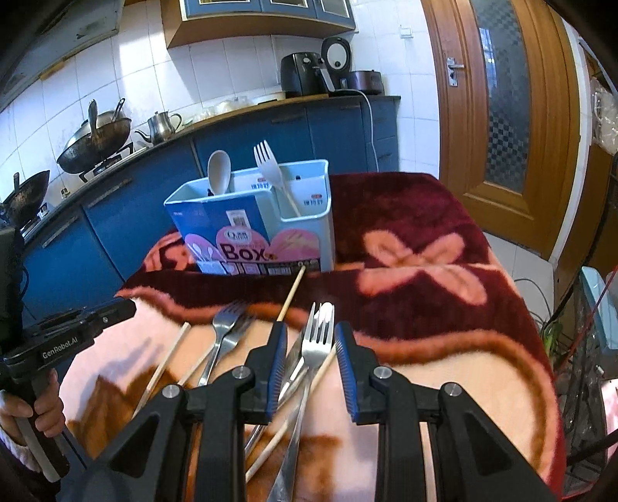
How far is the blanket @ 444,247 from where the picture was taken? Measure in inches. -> Approx. 10.7 inches
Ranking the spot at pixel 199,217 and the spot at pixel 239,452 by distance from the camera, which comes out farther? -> The spot at pixel 199,217
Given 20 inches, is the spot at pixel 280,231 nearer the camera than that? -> Yes
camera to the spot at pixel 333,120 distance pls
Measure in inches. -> Approx. 35.3 inches
